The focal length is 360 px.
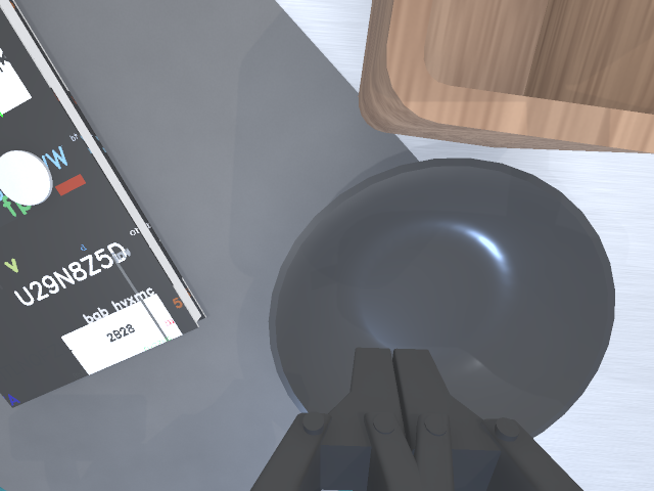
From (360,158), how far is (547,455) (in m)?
0.132

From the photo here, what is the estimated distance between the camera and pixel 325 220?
147 mm

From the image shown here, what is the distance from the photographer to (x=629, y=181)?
0.571ft

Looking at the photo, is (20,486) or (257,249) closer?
(257,249)

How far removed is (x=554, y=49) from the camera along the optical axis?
141 millimetres

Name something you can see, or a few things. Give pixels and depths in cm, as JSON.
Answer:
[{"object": "coin", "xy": [25, 178], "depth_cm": 16.2}, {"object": "book", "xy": [73, 241], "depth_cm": 17.2}, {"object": "bowl", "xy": [449, 289], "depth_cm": 18.4}]

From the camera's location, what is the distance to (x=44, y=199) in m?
0.166

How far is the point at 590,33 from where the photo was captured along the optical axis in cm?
12.1

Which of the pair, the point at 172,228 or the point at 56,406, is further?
the point at 56,406

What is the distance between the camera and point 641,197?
0.176 m

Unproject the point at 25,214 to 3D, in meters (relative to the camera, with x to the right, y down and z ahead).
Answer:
(-0.141, -0.015, 0.169)

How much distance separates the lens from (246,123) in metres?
0.168

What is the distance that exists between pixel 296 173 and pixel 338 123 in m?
0.030

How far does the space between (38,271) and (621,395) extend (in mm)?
319

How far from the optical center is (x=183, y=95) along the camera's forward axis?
0.540ft

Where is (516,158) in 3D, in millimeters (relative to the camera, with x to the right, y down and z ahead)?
(90, -41, 172)

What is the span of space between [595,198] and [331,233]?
131 mm

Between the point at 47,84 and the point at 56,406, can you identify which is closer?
the point at 47,84
